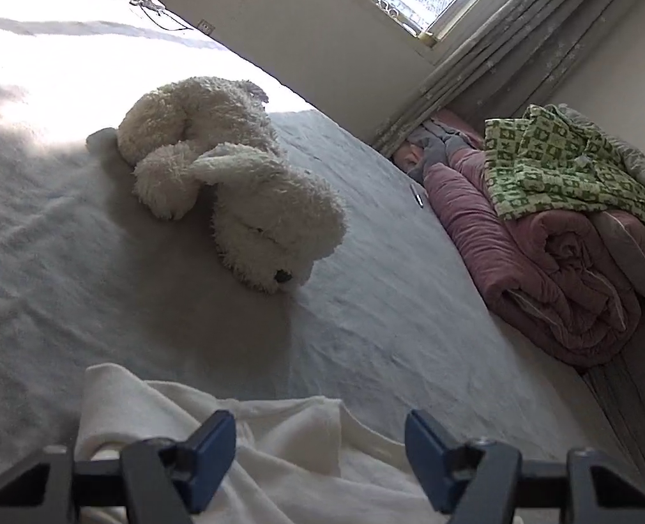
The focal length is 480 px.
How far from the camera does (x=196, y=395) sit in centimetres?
27.7

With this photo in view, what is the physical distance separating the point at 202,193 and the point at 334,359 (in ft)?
0.70

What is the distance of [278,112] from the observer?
3.499ft

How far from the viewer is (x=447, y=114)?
2.27 meters

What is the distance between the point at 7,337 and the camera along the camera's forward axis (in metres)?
0.22

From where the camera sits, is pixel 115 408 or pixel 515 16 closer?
pixel 115 408

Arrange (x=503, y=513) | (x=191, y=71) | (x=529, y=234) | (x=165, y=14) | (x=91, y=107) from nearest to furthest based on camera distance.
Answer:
1. (x=503, y=513)
2. (x=91, y=107)
3. (x=191, y=71)
4. (x=529, y=234)
5. (x=165, y=14)

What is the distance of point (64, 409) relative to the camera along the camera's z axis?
220 millimetres

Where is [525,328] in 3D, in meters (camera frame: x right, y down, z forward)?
(0.477, 0.149, 1.041)

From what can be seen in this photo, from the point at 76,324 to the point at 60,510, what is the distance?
236 mm

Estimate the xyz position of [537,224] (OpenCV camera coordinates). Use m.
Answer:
(0.482, -0.091, 0.997)

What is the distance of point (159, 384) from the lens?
0.26 meters

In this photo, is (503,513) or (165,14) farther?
(165,14)

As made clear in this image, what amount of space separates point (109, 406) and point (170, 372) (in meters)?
0.10

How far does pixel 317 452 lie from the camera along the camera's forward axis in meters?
0.30

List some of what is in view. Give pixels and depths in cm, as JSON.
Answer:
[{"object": "green patterned cloth", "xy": [560, 167], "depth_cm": 113.7}, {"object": "white plush dog", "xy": [235, 190], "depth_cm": 42.0}]

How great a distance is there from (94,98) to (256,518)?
512mm

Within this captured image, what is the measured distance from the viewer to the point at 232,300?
1.337 ft
